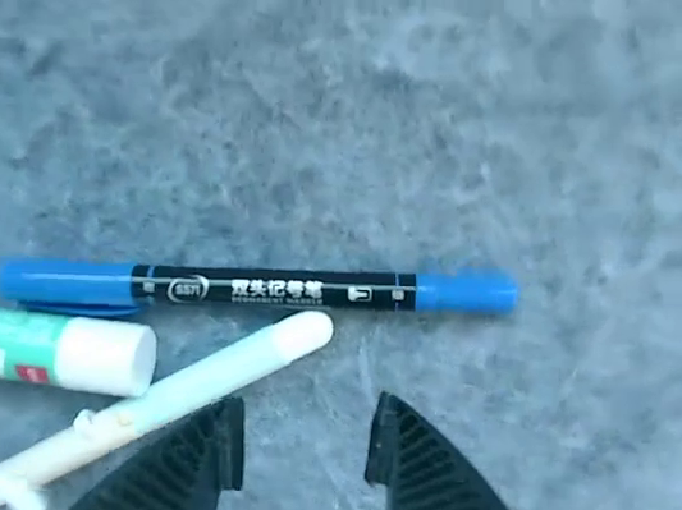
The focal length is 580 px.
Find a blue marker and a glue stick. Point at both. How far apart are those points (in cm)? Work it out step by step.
Blue marker: pixel (261, 288), depth ≈ 15.1 cm
Glue stick: pixel (8, 343), depth ≈ 15.6 cm
Offset in the image plane ≈ 7.0 cm
Depth offset = 15.6 - 15.1 = 0.5 cm
Distance = √(offset in the image plane² + depth offset²) = √(7.0² + 0.5²) = 7.0 cm
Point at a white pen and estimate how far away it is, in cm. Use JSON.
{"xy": [198, 381], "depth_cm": 15.8}
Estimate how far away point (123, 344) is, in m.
0.154
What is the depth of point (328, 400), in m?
0.166
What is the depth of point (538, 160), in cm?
14.3
